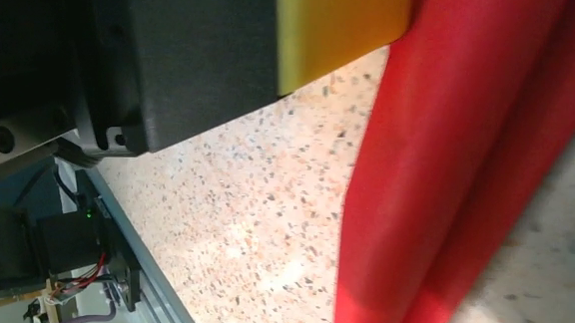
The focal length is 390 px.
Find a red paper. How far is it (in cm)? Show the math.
Pixel: (447, 155)
Edges: (366, 132), (539, 184)
Size in the image = √((539 − 366)² + (184 − 132)²) = 181 px
Actual size ≈ 4.0 cm
Distance = focal length × actual size ÷ size in the image = 390 × 4.0 ÷ 181 = 8.6 cm
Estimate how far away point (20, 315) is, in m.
2.65
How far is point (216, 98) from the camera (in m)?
0.09
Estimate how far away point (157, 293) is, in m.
0.34
